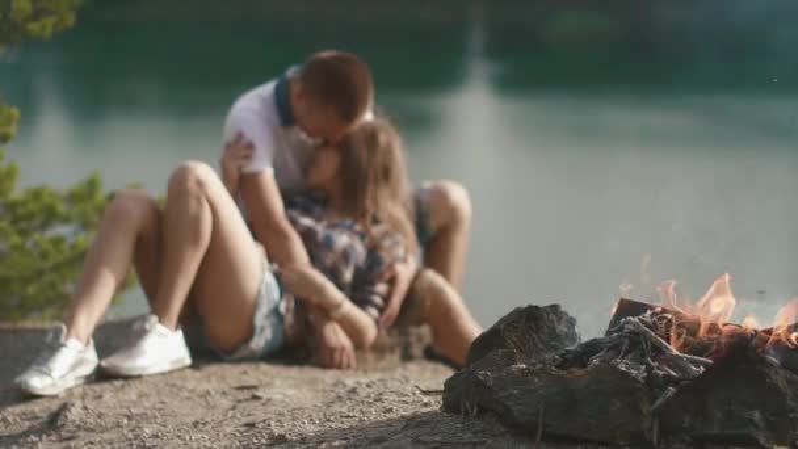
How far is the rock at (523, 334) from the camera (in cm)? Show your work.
Edge pixels: (466, 359), (580, 336)
True span ≈ 28.7 cm
Span in pixels = sqrt((580 - 466)^2 + (359 - 336)^2) = 116 px
Focal length ≈ 2290 px
Depth = focal length * true span / span in pixels = 2290 * 28.7 / 116 = 566.6 cm
